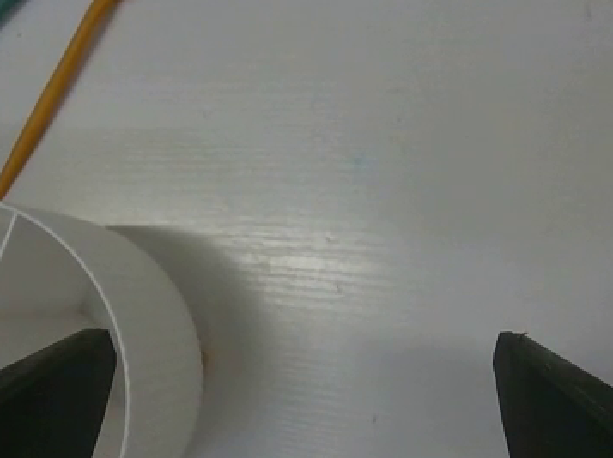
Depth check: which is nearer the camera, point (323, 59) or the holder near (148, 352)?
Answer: The holder near (148, 352)
